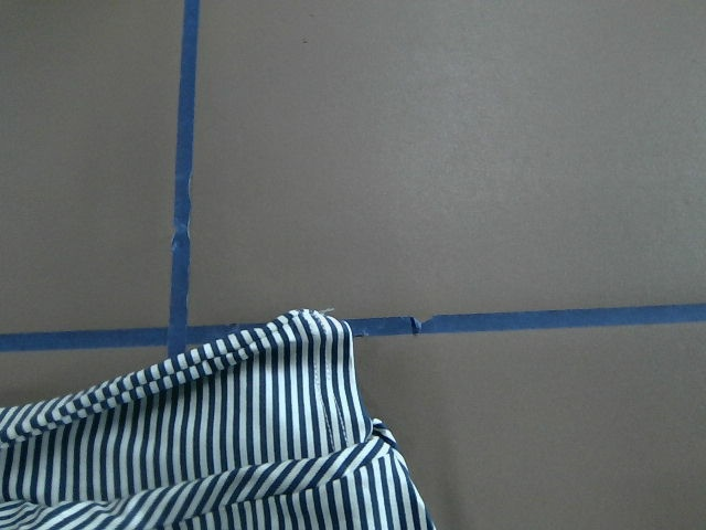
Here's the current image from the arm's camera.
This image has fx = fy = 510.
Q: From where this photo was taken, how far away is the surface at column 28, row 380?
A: 26.6cm.
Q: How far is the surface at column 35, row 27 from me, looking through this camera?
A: 33.0cm.
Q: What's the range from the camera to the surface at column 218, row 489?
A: 22.9cm.
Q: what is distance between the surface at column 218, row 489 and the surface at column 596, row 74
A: 32.3cm.
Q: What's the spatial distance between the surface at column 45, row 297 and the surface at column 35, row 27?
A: 18.4cm.
